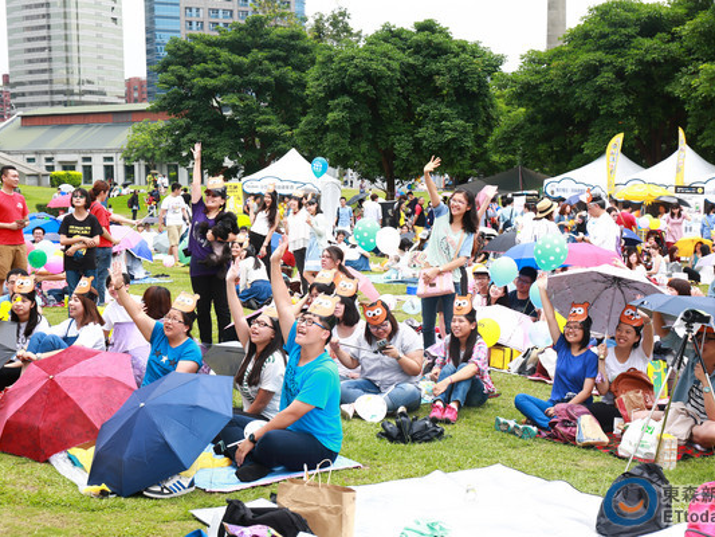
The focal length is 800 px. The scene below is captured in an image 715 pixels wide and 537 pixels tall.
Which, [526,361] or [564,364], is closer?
[564,364]

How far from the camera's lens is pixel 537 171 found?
3675 centimetres

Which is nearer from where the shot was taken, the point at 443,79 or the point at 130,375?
the point at 130,375

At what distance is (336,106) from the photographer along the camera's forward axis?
33.5 metres

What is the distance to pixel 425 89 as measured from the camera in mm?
35188

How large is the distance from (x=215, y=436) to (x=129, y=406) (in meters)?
0.59

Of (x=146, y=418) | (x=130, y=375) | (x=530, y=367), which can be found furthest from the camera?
(x=530, y=367)

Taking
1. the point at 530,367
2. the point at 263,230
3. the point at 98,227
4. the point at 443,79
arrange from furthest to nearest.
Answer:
the point at 443,79 → the point at 263,230 → the point at 98,227 → the point at 530,367

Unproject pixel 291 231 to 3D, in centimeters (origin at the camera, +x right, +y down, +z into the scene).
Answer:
(-96, -54, 1169)

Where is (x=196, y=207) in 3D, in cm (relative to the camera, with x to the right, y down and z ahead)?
(-160, -61, 795)

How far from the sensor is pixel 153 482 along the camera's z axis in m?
4.56

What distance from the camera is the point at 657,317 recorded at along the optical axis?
5773 millimetres

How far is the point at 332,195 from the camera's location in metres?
22.2

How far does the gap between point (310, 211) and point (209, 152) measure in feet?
96.9

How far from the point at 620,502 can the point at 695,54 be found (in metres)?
27.9

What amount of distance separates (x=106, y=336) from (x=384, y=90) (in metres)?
28.1

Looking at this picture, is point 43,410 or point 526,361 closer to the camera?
point 43,410

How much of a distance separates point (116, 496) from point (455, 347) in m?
3.06

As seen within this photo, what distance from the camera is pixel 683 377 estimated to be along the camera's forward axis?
546 cm

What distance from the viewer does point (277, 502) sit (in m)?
3.97

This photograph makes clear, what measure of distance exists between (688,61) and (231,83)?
74.2 ft

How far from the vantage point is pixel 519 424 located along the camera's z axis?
6.15 m

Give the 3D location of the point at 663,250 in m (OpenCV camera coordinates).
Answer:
(5.93, -0.35, 15.42)
